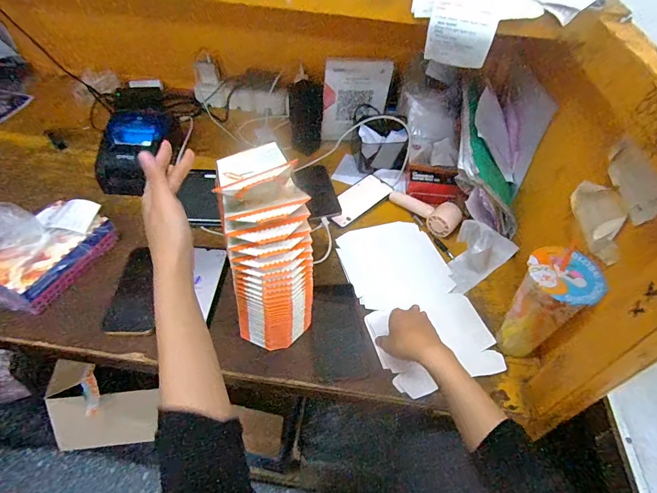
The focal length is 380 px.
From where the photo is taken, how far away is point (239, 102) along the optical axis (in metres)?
1.010

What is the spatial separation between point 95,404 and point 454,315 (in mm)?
817

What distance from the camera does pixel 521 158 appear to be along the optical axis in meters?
0.759

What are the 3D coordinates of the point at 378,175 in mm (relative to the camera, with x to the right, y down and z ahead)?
(113, -158, 848)

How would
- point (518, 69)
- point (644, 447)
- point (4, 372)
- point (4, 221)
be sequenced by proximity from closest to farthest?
point (644, 447) → point (4, 221) → point (518, 69) → point (4, 372)

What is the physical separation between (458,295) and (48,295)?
65.9 cm

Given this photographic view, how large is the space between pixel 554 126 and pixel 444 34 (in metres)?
0.280

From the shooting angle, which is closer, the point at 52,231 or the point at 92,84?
the point at 52,231

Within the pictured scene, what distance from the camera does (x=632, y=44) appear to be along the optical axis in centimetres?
43.0

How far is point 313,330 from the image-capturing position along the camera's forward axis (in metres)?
0.617

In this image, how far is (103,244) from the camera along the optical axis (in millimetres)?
651

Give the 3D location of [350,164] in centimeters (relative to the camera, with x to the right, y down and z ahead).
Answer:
(5.2, -18.9, 88.3)

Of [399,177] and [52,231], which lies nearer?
[52,231]

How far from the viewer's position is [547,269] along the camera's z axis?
471 mm

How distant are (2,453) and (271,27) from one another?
4.559 feet

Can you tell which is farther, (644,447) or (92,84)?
(92,84)

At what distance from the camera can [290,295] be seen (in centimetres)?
51.2

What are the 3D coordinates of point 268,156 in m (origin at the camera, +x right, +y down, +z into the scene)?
(-0.089, -0.135, 0.571)

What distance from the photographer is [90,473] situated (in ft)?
3.816

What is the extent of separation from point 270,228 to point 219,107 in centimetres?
68.7

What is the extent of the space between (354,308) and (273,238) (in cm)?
23.1

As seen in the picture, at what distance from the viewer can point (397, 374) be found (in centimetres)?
55.6

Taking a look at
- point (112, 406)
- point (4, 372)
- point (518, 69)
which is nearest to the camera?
point (518, 69)
